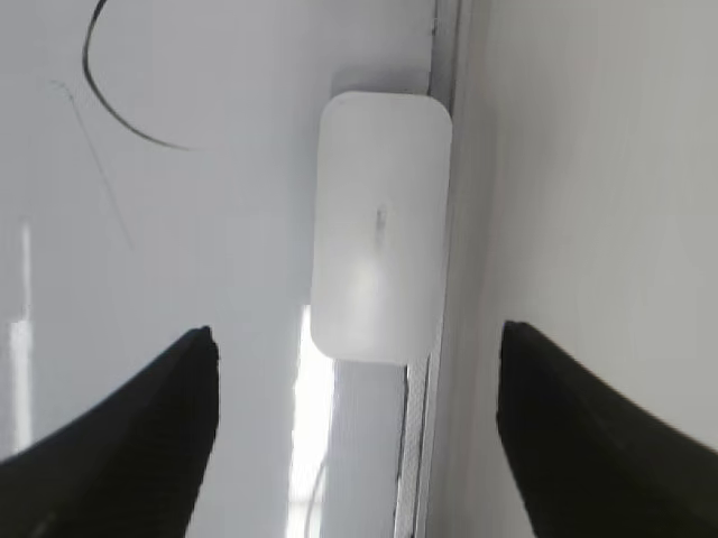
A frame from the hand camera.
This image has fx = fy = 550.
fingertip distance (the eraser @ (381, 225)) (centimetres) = 16
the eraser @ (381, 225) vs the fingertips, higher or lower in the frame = higher
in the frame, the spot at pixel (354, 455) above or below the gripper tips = below
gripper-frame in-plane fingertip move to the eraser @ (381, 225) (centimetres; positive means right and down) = (2, 3)
